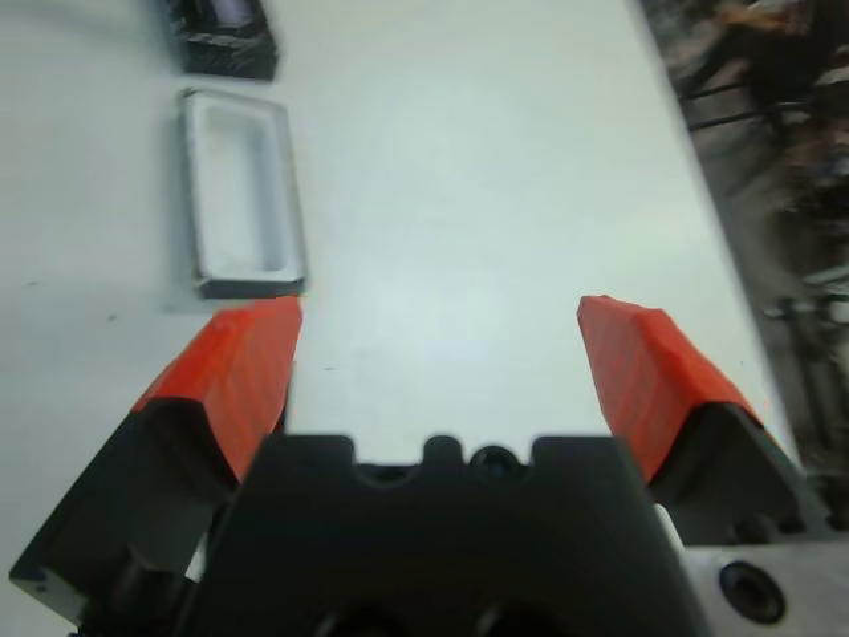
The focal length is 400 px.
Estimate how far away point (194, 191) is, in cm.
18.4
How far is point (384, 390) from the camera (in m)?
0.229
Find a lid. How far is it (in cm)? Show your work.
Position in the image: (223, 32)
Endpoints: (170, 41), (273, 41)
Apparent span = 273 - 170 = 103 px
Physical span ≈ 5.3 cm
Distance = focal length · physical span / apparent span = 400 · 5.3 / 103 = 20.6 cm
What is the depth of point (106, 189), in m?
0.181
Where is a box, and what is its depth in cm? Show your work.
Position in the image: (242, 193)
Endpoints: (188, 197), (296, 186)
Apparent span = √((296 - 188)² + (197 - 186)²) = 109 px
Physical span ≈ 5.1 cm
Distance = focal length · physical span / apparent span = 400 · 5.1 / 109 = 18.7 cm
